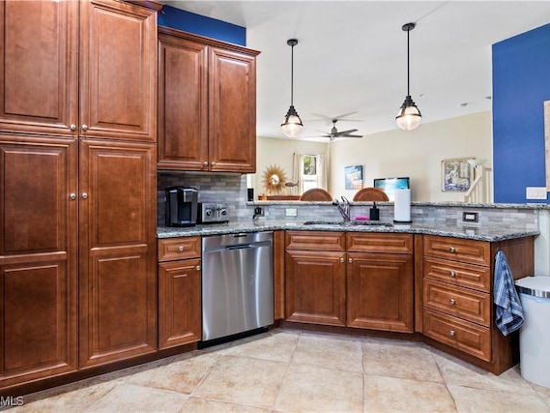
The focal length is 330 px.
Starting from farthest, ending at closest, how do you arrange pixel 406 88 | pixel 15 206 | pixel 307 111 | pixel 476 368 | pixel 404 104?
1. pixel 307 111
2. pixel 406 88
3. pixel 404 104
4. pixel 476 368
5. pixel 15 206

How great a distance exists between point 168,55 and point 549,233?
3.07 meters

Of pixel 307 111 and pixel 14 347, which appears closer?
pixel 14 347

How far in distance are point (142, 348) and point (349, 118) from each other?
238 inches

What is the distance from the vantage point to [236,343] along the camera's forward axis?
2.55 meters

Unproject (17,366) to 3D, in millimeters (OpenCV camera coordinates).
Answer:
(-1405, 871, 1768)

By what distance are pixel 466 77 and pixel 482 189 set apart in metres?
1.97

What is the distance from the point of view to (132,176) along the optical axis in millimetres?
2091

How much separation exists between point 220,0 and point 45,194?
6.52ft

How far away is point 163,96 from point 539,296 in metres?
2.83

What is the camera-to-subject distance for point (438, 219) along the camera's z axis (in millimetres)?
2980

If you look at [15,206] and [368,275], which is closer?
[15,206]

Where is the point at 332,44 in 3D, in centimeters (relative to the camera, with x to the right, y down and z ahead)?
(60, -170, 347)

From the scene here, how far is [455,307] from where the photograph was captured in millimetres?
2288

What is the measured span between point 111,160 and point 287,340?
1.85 metres

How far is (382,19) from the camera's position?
9.78 ft

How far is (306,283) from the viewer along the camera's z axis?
274cm

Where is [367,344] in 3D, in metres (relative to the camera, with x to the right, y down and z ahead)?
(0.71, 1.07, 2.57)

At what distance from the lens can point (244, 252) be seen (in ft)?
8.34

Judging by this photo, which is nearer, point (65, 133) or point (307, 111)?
point (65, 133)

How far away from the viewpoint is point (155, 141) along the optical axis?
2.18 meters

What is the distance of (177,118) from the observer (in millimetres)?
2521

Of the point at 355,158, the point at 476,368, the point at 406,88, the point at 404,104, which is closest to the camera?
the point at 476,368
